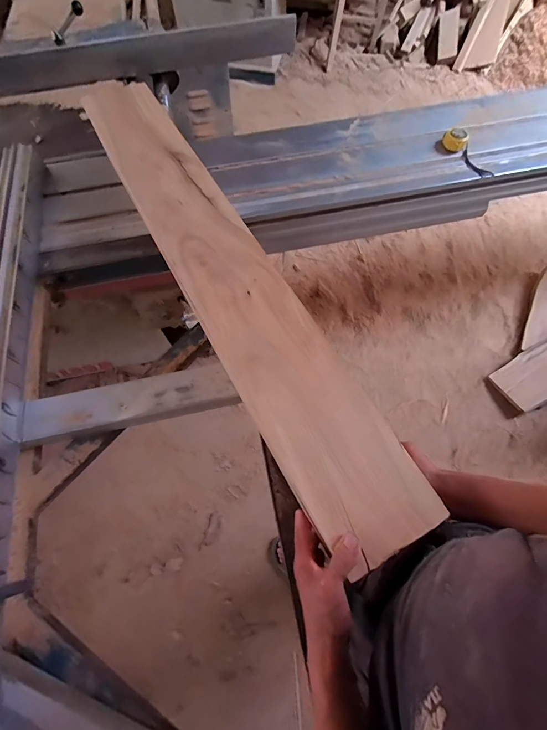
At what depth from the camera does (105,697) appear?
0.501 m

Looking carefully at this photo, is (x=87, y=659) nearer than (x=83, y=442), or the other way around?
(x=87, y=659)

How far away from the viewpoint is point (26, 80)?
104.7cm

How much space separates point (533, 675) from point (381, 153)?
3.406 ft

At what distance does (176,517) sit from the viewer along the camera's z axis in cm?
137.2

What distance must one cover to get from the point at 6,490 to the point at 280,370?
0.503 m

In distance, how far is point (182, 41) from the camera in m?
1.079

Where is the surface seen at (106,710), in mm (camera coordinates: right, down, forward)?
(-241, 499, 488)

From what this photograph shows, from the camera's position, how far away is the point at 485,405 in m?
1.482

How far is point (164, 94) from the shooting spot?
42.27 inches

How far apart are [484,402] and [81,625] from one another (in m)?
1.828

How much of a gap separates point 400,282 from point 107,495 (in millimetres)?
1679

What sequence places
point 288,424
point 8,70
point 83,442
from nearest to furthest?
point 288,424
point 83,442
point 8,70

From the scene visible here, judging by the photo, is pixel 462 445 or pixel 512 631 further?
pixel 462 445

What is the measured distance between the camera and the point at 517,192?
92.4cm

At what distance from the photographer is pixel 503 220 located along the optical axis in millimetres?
1840

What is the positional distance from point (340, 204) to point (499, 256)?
4.466 ft

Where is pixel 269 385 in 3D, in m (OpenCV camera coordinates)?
(-0.006, 0.030, 0.483)

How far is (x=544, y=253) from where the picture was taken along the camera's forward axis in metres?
1.764

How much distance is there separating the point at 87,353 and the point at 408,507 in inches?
56.06

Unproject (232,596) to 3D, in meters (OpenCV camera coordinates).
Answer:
(-0.152, 0.856, 1.248)

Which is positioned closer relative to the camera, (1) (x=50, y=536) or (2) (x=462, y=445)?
(1) (x=50, y=536)

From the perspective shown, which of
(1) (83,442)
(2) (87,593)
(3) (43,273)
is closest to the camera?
(1) (83,442)
